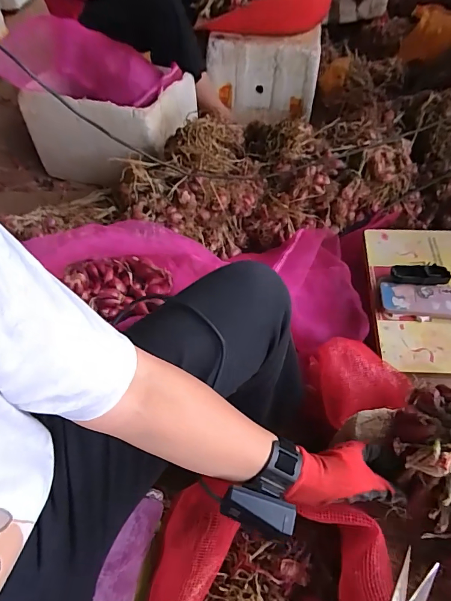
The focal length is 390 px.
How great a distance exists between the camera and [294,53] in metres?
1.431

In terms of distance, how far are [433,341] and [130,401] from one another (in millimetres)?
659

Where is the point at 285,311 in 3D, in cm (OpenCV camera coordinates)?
(7.4, 2.0, 48.8)

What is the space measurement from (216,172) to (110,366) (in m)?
0.840

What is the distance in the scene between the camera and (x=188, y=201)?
1019 mm

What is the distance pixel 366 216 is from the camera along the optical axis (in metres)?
1.075

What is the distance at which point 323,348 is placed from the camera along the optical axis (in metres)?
0.702

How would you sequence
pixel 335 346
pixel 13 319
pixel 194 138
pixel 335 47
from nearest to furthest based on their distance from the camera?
1. pixel 13 319
2. pixel 335 346
3. pixel 194 138
4. pixel 335 47

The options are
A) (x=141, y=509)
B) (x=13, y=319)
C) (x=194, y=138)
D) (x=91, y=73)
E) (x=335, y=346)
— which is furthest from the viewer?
(x=91, y=73)

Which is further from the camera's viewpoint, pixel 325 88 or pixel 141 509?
pixel 325 88

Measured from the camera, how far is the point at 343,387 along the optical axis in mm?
677

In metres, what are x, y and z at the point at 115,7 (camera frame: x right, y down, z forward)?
(-0.315, -0.802, 1.302)

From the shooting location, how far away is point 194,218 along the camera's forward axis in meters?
1.039

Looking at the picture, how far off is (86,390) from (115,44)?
131.7 cm

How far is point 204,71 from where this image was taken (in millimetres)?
1440

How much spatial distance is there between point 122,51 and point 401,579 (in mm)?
1436

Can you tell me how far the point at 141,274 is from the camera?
682mm

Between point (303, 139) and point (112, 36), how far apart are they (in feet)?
2.389

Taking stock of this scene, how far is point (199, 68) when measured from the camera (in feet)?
4.546

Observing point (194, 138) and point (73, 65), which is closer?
point (194, 138)

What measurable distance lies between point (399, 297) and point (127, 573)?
0.702m

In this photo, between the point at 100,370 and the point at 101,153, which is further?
the point at 101,153

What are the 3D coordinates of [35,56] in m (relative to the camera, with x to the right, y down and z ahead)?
(-0.584, -0.716, 1.364)
